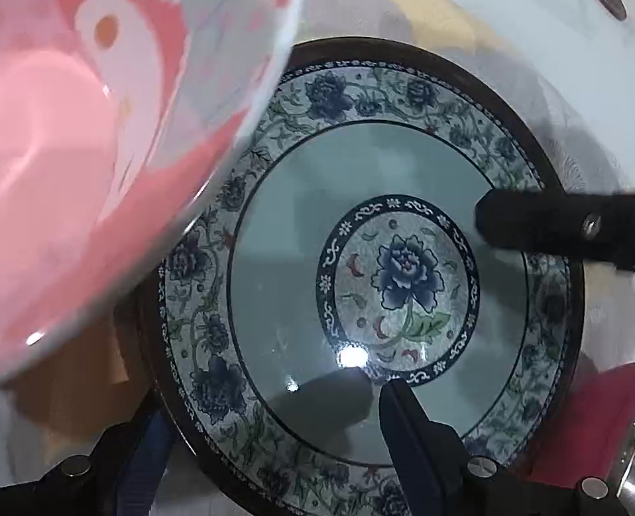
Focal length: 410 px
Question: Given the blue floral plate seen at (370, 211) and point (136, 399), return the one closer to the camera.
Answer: point (136, 399)

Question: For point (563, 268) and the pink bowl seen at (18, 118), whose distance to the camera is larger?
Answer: point (563, 268)

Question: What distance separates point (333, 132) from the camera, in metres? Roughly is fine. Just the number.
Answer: 0.13

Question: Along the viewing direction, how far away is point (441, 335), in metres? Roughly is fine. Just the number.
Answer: 0.14

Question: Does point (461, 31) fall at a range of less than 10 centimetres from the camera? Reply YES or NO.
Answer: NO

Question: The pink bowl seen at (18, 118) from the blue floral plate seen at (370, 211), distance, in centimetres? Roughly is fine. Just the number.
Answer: 12

